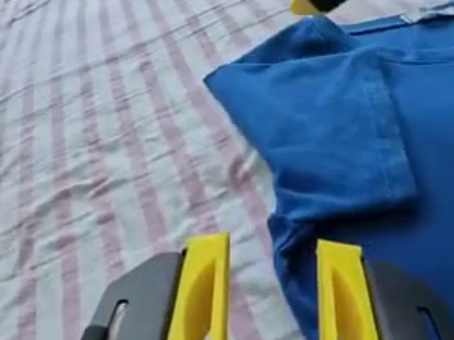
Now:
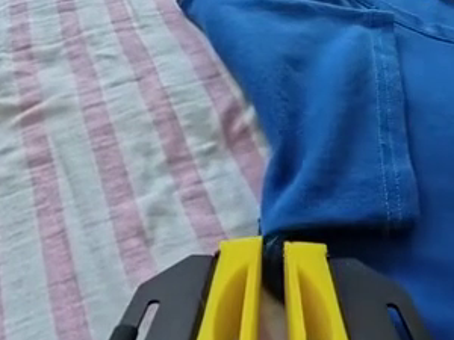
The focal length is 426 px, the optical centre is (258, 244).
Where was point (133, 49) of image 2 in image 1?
[169, 130]
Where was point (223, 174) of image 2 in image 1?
[230, 209]
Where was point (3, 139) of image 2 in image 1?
[83, 208]
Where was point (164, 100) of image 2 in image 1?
[189, 164]
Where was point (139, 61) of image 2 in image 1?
[173, 138]
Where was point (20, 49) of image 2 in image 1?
[91, 143]
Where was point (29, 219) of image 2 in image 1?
[99, 258]
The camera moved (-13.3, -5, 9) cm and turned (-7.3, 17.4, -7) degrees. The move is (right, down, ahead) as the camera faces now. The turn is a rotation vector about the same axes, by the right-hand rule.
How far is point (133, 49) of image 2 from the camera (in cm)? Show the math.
Match in image 1: (169, 130)
Lens distortion: too large to triangulate
Depth: about 40.1 cm
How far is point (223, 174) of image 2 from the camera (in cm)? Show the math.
Match in image 1: (230, 209)
Lens distortion: small
With the camera's turn undone = (230, 209) rotated by (7.3, -17.4, 7) degrees = (100, 137)
Disparity in x = 100 - 223 = -123 px
Pixels from centre = 100 - 258 = -158 px
Depth = (focal length * move right - pixels from centre * move ahead) / disparity = (426 * (-13.3) - (-158) * 9) / (-123) = (-5665.8 - (-1422)) / (-123) = -4243.8 / (-123) = 34.5 cm
